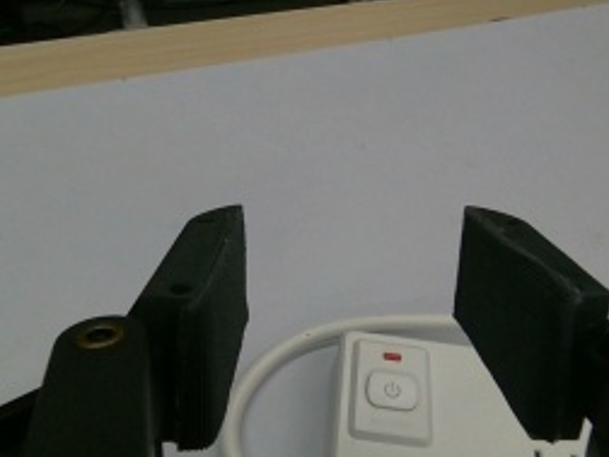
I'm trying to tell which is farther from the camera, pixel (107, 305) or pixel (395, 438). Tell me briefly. Measured from the camera, the farther of pixel (107, 305) and pixel (395, 438) is pixel (107, 305).
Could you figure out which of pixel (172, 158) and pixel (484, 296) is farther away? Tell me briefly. Out of pixel (172, 158) and pixel (484, 296), the one further from the camera is pixel (172, 158).
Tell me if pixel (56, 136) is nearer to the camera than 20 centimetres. nope
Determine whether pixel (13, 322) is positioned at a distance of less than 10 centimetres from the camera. nope
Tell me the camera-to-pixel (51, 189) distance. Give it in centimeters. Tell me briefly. The camera is separated from pixel (51, 189) by 27.8 centimetres.
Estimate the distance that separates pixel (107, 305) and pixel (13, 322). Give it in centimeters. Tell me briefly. The distance separating pixel (107, 305) and pixel (13, 322) is roughly 3.8 centimetres.
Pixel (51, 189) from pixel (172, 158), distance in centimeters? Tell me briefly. The direct distance between pixel (51, 189) and pixel (172, 158) works out to 6.5 centimetres.
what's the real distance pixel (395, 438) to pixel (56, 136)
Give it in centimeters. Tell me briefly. Measured in 3D, the distance from pixel (395, 438) to pixel (56, 136) is 24.9 centimetres.
